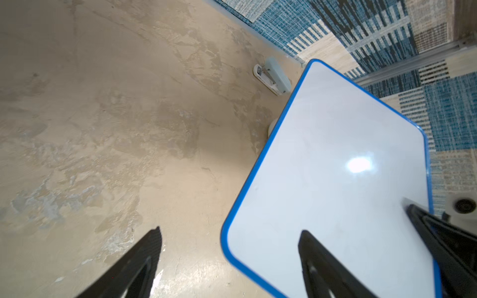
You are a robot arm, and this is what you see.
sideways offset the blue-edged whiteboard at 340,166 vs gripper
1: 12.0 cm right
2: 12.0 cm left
1
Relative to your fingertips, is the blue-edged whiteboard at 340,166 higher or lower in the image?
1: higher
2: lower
1
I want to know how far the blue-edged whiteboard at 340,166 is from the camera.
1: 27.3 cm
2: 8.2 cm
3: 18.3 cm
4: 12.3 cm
3
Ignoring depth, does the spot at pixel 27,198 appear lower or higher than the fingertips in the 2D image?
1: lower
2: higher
2
